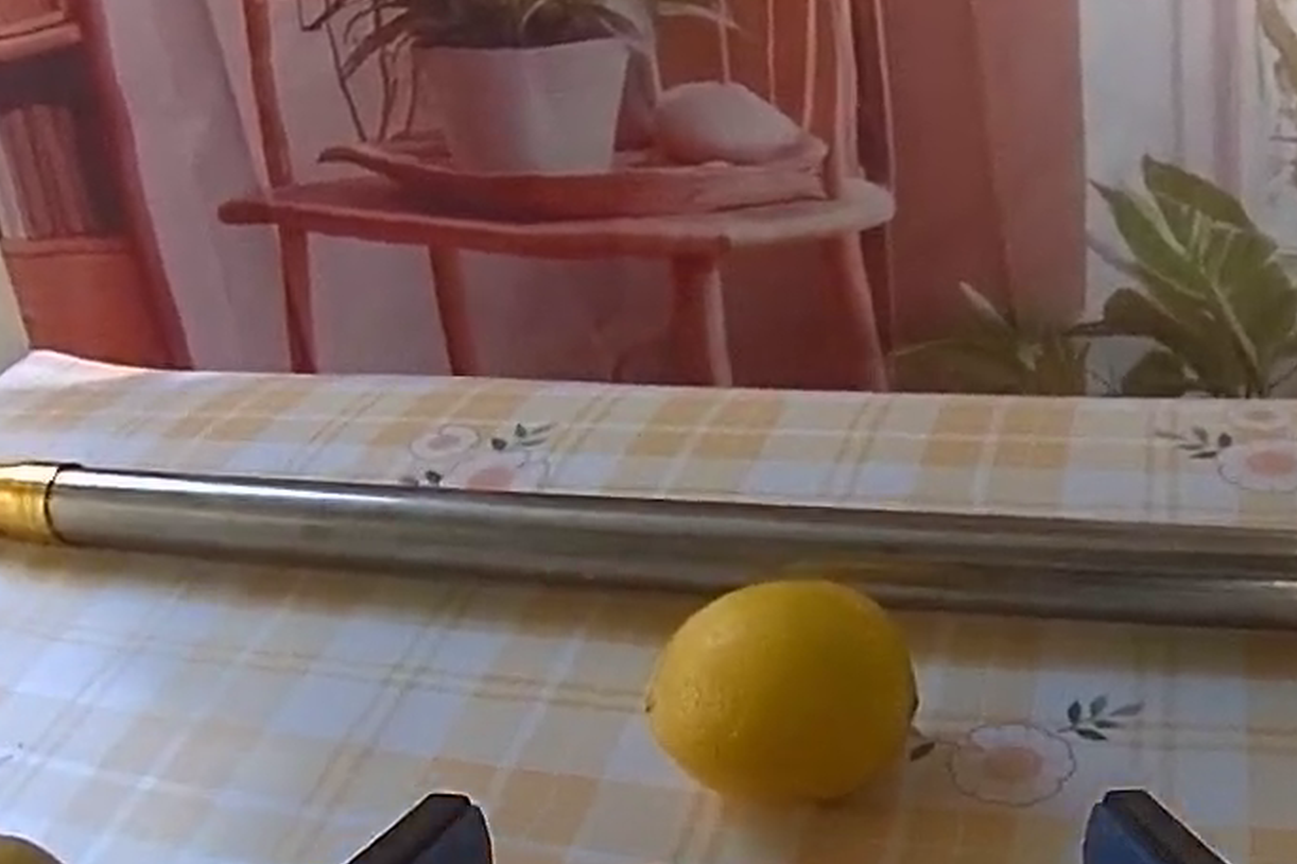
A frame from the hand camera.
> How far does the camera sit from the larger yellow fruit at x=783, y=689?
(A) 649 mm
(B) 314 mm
B
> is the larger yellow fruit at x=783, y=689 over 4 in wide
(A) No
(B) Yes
A
